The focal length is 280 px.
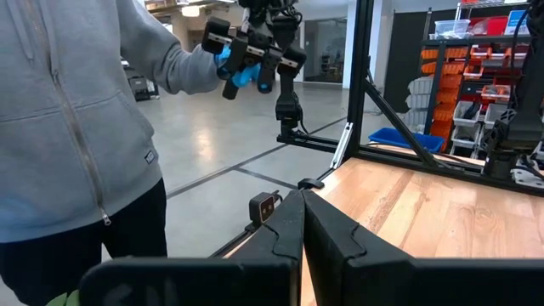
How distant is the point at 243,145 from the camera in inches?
138.05

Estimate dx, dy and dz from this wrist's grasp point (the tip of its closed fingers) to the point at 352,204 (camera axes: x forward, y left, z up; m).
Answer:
(0.480, -0.160, -0.089)

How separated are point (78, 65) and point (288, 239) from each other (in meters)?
0.503

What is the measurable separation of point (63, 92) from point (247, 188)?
2.065 meters

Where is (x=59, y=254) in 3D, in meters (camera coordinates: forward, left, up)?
(0.497, 0.392, -0.184)

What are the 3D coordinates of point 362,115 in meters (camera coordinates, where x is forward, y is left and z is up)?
(0.806, -0.263, 0.116)

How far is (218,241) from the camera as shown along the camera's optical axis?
176.1 centimetres

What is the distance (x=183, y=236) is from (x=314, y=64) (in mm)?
4614

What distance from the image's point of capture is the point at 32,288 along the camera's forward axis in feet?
1.631

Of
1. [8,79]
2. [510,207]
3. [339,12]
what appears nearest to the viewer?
[8,79]

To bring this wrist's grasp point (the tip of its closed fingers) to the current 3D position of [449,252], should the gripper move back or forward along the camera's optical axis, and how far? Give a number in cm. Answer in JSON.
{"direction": "forward", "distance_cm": 33.5}

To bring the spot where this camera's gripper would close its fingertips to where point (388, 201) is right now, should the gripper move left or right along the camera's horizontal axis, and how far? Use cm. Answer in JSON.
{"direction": "right", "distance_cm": 24.1}

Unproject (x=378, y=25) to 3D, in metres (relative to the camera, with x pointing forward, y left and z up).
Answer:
(4.630, -1.794, 2.187)

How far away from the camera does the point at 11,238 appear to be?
0.450 meters

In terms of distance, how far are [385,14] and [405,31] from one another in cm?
96.3

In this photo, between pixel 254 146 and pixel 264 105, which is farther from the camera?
pixel 264 105

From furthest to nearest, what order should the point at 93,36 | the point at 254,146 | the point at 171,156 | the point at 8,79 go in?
the point at 254,146 → the point at 171,156 → the point at 93,36 → the point at 8,79

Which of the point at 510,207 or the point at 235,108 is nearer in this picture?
the point at 510,207

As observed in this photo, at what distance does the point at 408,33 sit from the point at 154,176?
420.8 centimetres

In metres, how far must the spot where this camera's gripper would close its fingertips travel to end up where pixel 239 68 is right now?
0.392

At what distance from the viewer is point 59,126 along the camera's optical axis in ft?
1.383

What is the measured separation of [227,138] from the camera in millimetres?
3780

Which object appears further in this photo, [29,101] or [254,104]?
[254,104]

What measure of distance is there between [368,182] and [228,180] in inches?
79.91

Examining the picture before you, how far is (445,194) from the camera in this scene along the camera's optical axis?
620 mm

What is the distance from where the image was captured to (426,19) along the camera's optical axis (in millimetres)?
3568

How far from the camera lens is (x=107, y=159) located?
19.65 inches
